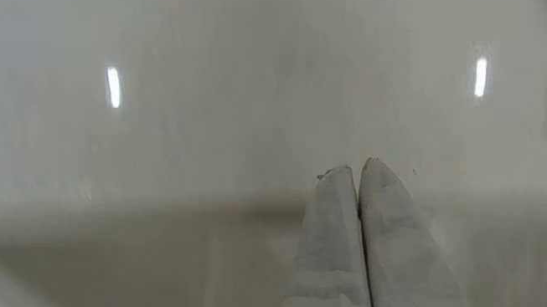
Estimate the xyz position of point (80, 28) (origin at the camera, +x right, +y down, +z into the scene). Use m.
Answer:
(-0.138, -0.089, 0.414)

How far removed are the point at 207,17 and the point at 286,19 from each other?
0.190ft

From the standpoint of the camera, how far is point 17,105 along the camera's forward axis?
14.73 inches

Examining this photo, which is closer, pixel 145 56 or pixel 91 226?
pixel 91 226

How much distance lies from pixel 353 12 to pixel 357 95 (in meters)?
0.081

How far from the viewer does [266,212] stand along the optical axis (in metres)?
0.333

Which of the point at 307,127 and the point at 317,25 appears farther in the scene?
the point at 317,25

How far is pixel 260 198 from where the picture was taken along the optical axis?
32.9 centimetres

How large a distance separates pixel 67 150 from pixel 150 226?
0.235 ft

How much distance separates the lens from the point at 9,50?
1.318 feet

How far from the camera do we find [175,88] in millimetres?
379

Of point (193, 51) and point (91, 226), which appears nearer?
point (91, 226)

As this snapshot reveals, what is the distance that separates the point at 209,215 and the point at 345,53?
0.501 feet

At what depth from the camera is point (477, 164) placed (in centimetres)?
33.7

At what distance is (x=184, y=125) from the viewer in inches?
14.23

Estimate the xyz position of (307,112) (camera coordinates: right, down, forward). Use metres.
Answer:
(0.023, -0.026, 0.365)

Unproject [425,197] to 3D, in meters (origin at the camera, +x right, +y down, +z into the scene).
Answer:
(0.092, 0.027, 0.324)

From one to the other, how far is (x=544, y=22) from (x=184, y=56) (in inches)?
10.43

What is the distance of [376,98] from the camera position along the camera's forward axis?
0.370m

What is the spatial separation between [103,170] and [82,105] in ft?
0.179

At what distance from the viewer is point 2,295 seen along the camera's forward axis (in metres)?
0.426
